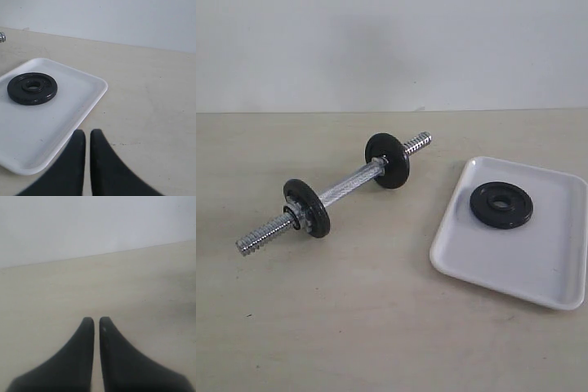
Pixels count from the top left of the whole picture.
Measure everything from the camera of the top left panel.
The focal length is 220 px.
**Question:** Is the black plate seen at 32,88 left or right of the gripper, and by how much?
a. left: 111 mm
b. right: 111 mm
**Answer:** a. left: 111 mm

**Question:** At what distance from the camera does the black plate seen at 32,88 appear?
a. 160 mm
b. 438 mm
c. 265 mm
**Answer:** b. 438 mm

